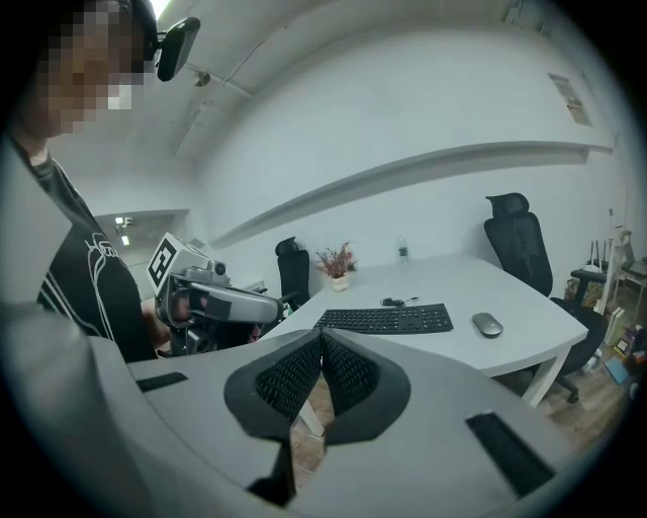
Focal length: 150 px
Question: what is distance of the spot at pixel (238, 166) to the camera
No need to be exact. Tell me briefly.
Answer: 155 centimetres, roughly.

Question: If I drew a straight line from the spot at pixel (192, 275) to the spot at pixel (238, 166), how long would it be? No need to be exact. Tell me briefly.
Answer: Somewhere around 199 centimetres.

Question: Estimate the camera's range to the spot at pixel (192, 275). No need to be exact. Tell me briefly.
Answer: Somewhere near 16 centimetres.

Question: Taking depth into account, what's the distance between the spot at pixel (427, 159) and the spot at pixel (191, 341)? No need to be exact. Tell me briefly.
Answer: 141 centimetres or so.

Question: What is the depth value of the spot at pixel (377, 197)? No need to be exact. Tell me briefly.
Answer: The spot at pixel (377, 197) sits about 113 centimetres away.

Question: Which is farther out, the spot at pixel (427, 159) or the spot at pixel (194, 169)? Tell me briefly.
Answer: The spot at pixel (194, 169) is further.

